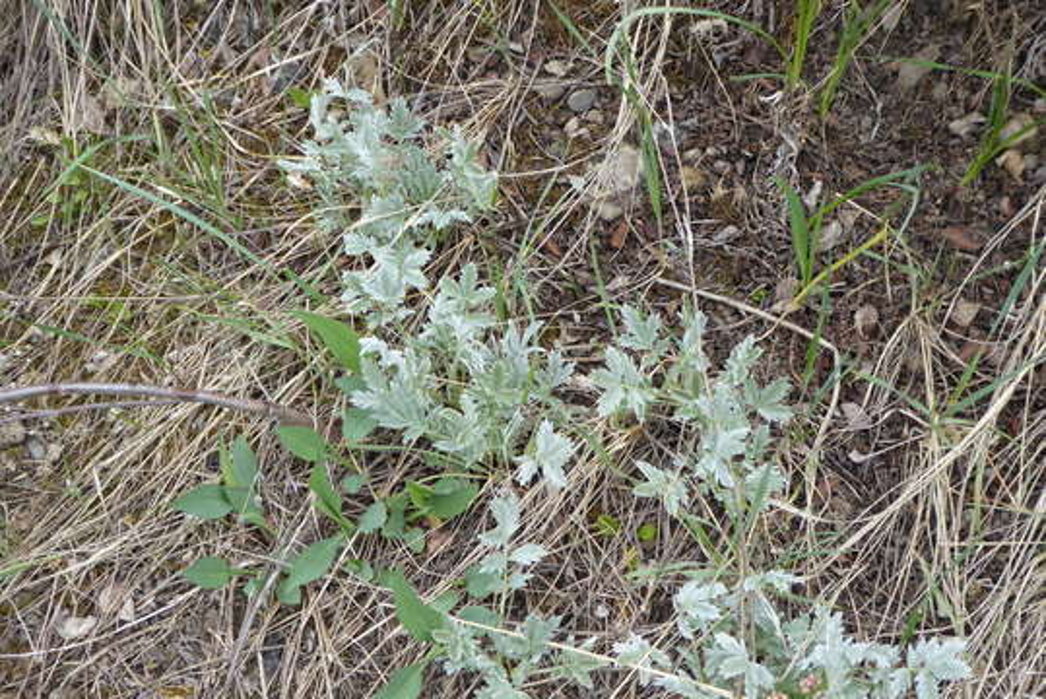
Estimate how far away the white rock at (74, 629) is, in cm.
106.6
